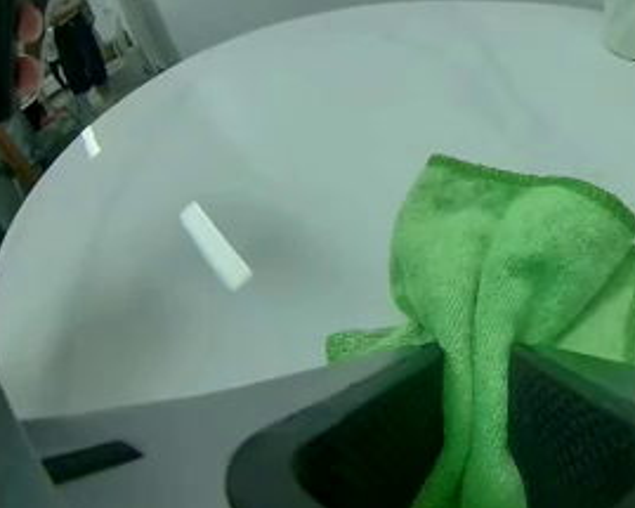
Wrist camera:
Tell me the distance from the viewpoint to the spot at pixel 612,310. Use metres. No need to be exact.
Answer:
0.10 metres
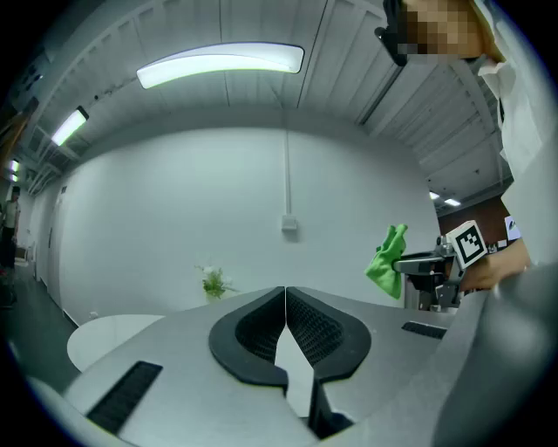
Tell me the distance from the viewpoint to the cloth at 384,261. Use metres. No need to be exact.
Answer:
0.26 metres
